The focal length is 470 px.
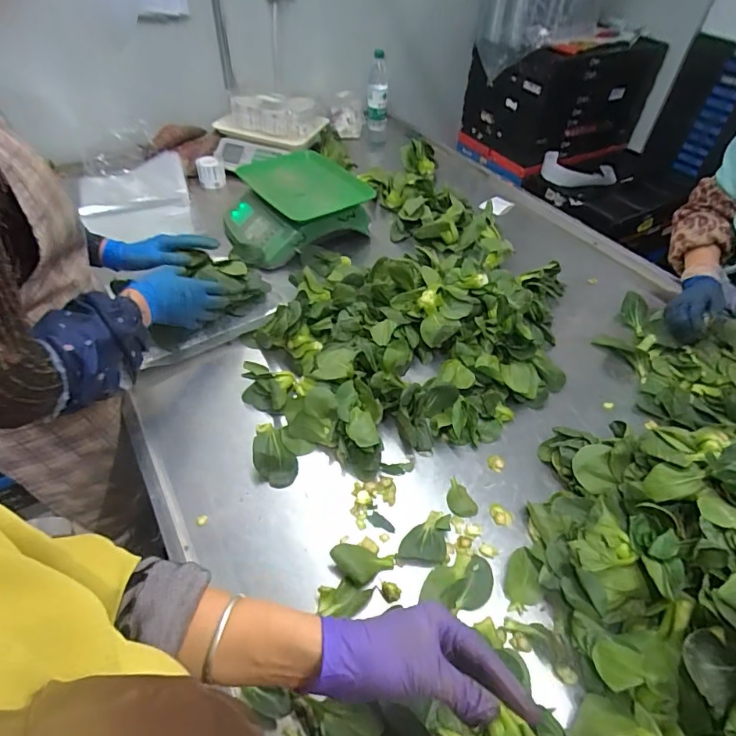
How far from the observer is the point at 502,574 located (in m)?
0.591

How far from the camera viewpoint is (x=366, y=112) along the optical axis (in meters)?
1.504

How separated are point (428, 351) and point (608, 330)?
396 mm

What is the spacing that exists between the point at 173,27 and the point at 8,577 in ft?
4.447

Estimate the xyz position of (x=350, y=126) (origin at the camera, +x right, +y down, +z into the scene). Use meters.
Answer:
(-0.055, -0.754, 1.474)

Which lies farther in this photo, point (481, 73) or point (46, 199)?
point (481, 73)

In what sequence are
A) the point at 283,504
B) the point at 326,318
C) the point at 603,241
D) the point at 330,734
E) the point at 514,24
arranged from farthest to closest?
the point at 514,24 > the point at 603,241 > the point at 326,318 > the point at 283,504 > the point at 330,734

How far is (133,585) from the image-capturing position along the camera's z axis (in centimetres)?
34.8

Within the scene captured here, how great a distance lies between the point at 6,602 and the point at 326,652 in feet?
0.722

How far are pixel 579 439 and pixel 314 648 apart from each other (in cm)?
47.6

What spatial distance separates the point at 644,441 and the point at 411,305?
416 millimetres

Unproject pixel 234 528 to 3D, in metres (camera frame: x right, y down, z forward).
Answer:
(-0.175, 0.210, 0.617)

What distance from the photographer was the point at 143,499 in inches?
32.06

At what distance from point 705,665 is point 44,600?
1.703 ft

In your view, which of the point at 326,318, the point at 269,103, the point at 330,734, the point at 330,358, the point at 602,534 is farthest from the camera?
the point at 269,103

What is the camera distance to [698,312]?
81.1 centimetres

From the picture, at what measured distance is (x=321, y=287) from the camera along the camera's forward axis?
3.023ft

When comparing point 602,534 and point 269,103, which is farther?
point 269,103

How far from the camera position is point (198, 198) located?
116.2 cm

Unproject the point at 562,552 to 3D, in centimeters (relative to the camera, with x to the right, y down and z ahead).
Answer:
(23.3, 22.0, 56.5)

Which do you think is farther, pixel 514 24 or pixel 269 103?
pixel 514 24

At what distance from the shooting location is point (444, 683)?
345mm

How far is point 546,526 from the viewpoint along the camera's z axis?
63.8 centimetres
